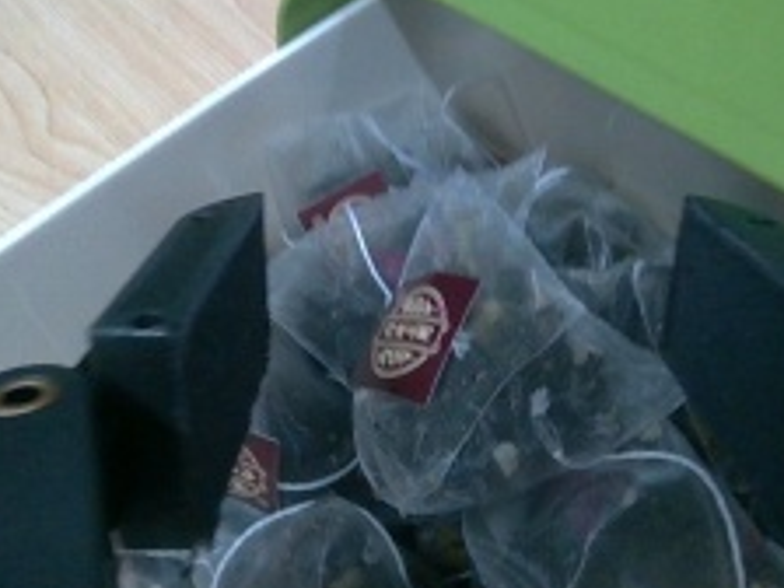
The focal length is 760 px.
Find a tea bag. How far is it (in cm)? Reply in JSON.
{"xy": [505, 393], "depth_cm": 11.6}
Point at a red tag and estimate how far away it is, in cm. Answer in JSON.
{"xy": [404, 369], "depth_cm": 11.6}
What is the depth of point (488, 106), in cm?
17.9
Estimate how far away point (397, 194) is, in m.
0.139
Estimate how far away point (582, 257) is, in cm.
14.0
